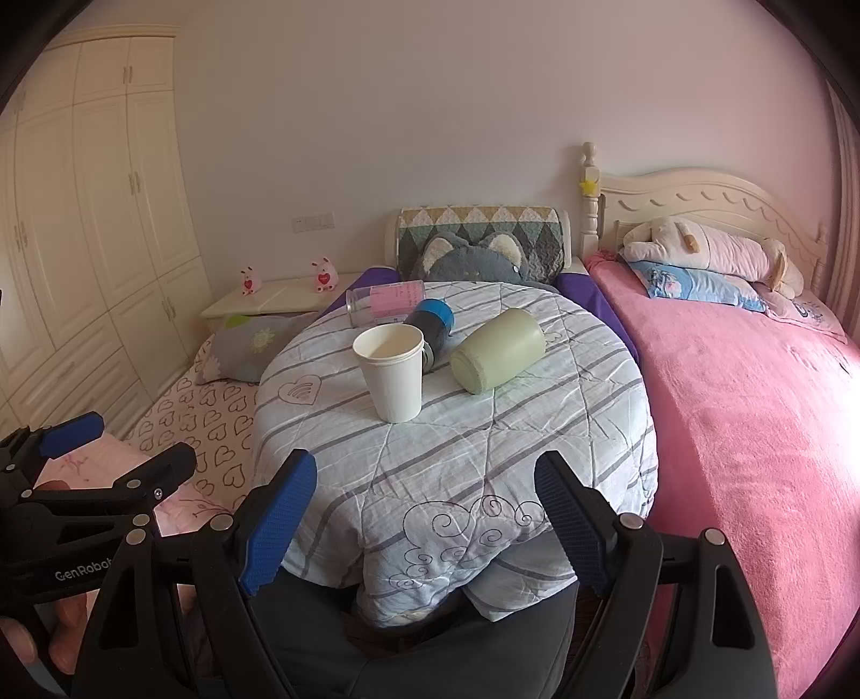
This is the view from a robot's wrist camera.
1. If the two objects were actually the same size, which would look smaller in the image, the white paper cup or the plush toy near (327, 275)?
the plush toy
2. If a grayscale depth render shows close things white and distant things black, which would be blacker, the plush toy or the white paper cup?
the plush toy
